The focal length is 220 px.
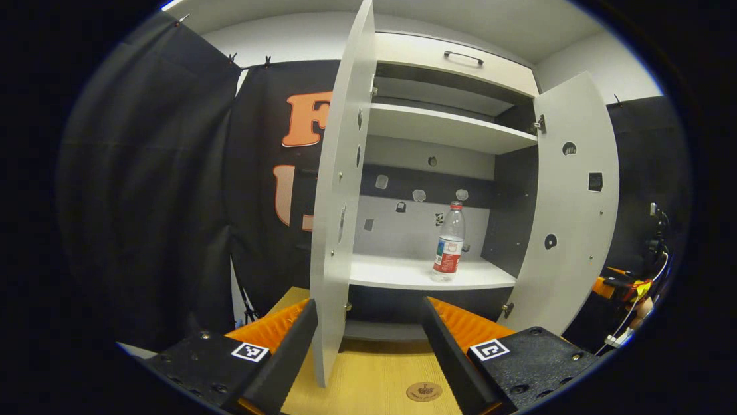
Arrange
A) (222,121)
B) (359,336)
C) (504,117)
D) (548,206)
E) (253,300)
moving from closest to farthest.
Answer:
1. (548,206)
2. (359,336)
3. (504,117)
4. (222,121)
5. (253,300)

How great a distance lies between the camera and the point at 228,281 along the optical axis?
75.5cm

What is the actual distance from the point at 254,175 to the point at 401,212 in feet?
2.215

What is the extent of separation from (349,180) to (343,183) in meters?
0.041

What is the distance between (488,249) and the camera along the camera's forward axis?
2.138ft

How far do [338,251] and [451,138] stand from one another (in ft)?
1.730

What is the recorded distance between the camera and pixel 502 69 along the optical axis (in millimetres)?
373

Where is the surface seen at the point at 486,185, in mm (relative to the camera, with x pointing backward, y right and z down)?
(-671, 418, -83)

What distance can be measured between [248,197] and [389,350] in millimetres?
884

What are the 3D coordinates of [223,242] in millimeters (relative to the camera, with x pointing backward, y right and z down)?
(-753, -622, 178)

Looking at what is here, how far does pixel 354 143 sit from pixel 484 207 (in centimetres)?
59.8

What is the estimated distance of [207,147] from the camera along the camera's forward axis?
2.182ft

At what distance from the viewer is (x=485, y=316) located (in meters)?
0.522

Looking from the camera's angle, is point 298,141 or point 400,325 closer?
point 400,325

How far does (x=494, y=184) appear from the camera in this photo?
659 millimetres

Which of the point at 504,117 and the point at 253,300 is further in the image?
the point at 253,300

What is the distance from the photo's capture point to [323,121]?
2.822 ft

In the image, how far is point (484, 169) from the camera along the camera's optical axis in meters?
0.670

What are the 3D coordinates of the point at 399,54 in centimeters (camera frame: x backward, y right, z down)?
(-39.8, 7.9, -43.3)

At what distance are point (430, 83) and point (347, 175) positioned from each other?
0.461m

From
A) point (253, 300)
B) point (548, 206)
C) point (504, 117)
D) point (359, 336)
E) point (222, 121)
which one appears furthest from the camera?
point (253, 300)

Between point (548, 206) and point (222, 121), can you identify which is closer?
point (548, 206)

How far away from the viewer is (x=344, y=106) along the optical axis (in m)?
0.190
